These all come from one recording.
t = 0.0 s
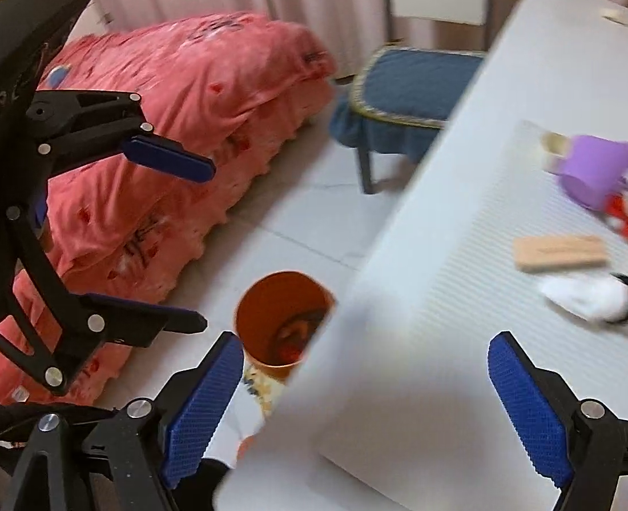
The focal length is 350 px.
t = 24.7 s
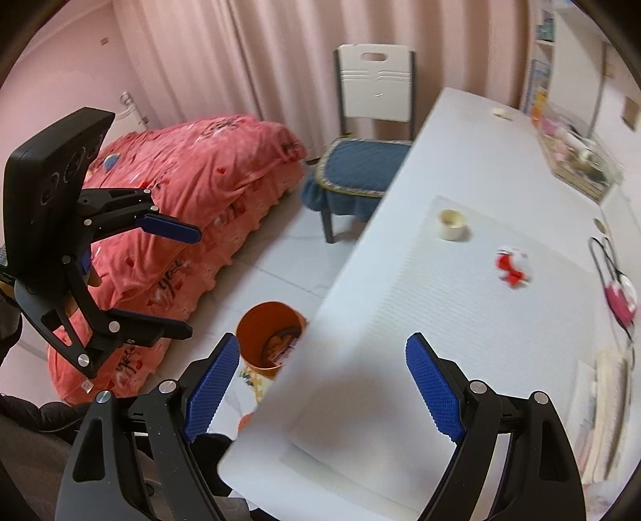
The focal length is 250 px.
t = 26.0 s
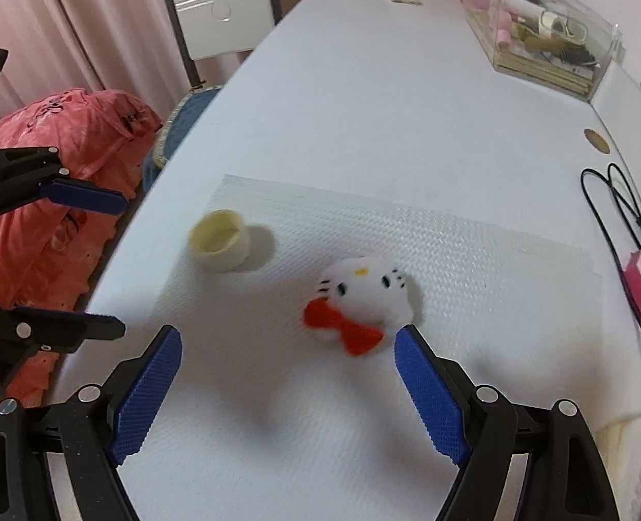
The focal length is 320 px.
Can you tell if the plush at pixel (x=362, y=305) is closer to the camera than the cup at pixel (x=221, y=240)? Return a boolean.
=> true
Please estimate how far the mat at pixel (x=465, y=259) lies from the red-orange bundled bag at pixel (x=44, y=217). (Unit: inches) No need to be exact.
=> 44 inches
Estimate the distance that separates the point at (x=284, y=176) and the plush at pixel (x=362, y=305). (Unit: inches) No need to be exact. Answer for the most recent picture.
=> 6 inches
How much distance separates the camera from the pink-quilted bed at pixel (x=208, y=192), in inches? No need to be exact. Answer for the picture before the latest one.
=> 37 inches
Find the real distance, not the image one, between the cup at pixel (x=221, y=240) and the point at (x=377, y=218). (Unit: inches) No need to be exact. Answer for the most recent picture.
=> 5 inches
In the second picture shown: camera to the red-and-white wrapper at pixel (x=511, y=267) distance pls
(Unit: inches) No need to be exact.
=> 10 inches
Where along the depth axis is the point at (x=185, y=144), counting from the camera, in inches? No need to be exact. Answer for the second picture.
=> 45 inches
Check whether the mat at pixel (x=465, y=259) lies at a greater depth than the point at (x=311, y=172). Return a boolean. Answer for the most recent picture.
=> false
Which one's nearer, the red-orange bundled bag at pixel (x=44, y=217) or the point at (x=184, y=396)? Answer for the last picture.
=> the point at (x=184, y=396)
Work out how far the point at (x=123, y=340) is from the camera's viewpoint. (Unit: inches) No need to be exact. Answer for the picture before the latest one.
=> 4 inches
